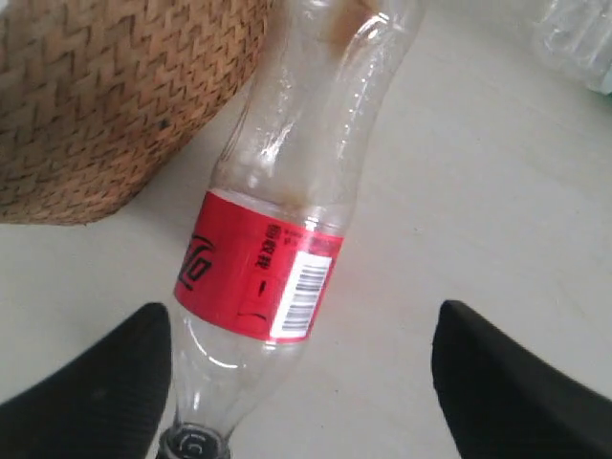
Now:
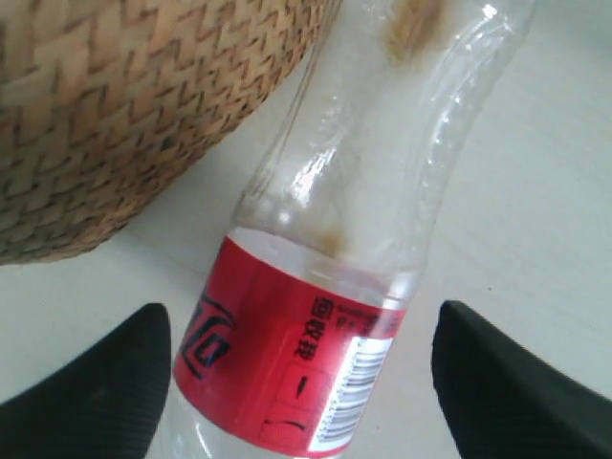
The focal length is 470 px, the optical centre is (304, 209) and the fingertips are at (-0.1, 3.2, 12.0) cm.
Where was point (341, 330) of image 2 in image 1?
[288, 247]
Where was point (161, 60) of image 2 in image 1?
[155, 65]
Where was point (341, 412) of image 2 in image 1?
[294, 309]
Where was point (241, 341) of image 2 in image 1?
[218, 260]
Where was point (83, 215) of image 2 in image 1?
[110, 177]
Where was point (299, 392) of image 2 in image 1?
[261, 292]
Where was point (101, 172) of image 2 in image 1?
[122, 143]
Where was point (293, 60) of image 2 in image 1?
[254, 60]
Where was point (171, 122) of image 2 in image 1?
[166, 108]
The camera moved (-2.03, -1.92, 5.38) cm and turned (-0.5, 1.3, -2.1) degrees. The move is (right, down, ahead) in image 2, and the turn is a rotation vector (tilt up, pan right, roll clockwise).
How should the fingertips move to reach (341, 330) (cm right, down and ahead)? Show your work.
Same point in image 1: (288, 247)
Lens distortion: small
With the camera's turn undone = (288, 247) rotated by (0.5, -1.3, 2.1) degrees = (276, 242)
Disparity in y = 242 - 330 = -88 px
Pixels from centre = 242 - 209 = 33 px
Depth = (focal length · move down - pixels from centre · move ahead) / disparity = (470 · (-1.92) - 33 · 5.38) / (-88) = (-902.4 - 177.54) / (-88) = -1079.94 / (-88) = 12.3 cm
Right of the camera = (x - centre x) · depth / focal length = (341 - 304) · 12.3 / 470 = 1.0 cm
Down from the camera = (y - centre y) · depth / focal length = (330 - 209) · 12.3 / 470 = 3.2 cm
From the fingertips = (right, down, depth) - fingertips = (1.0, 3.2, 12.3) - (-0.1, 3.2, 12.0) = (1.1, 0.0, 0.3) cm
Would closing now pinch that exact spot? yes
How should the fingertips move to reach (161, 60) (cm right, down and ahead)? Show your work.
Same point in image 1: (155, 65)
Lens distortion: small, but the parallax is too slight for a reliable depth
Depth by eye ≈ 10.4 cm
Right of the camera = (x - centre x) · depth / focal length = (161 - 304) · 10.4 / 470 = -3.2 cm
Down from the camera = (y - centre y) · depth / focal length = (60 - 209) · 10.4 / 470 = -3.3 cm
From the fingertips = (right, down, depth) - fingertips = (-3.2, -3.3, 10.4) - (-0.1, 3.2, 12.0) = (-3.1, -6.5, -1.6) cm
Would closing now pinch that exact spot? no
